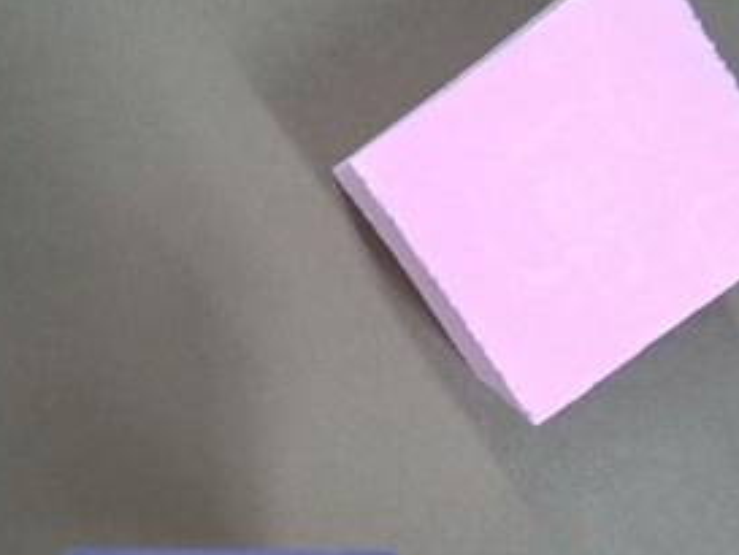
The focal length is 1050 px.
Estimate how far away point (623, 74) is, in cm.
18.2
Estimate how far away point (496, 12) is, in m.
0.237
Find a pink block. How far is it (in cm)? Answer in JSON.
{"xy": [596, 180], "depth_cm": 18.5}
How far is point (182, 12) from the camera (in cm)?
23.7
